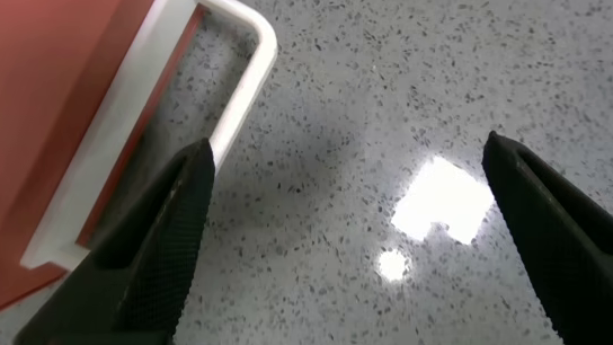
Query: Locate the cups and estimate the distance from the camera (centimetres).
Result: I don't see the cups anywhere in the frame.
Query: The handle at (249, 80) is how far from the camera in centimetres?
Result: Estimated at 17 cm.
